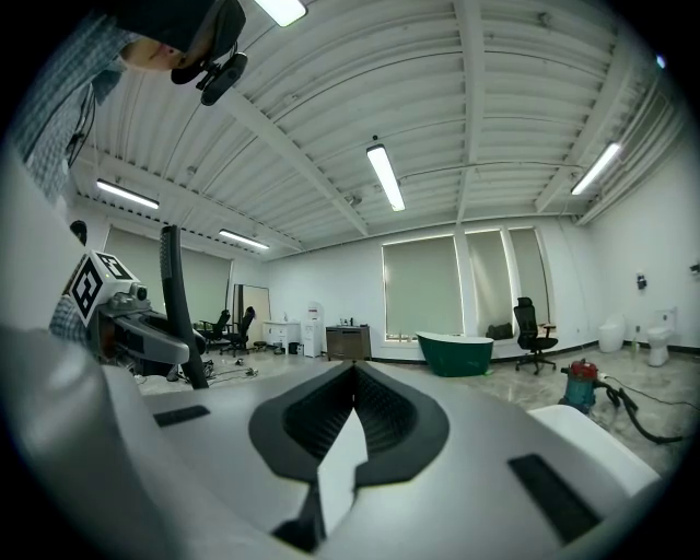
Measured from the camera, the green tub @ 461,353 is 84.2in away.
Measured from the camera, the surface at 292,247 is 166.9in away.
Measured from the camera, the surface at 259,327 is 177.5in away.
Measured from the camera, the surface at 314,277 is 174.4in away.
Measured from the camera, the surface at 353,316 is 149.1in away.
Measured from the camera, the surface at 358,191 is 91.1in away.
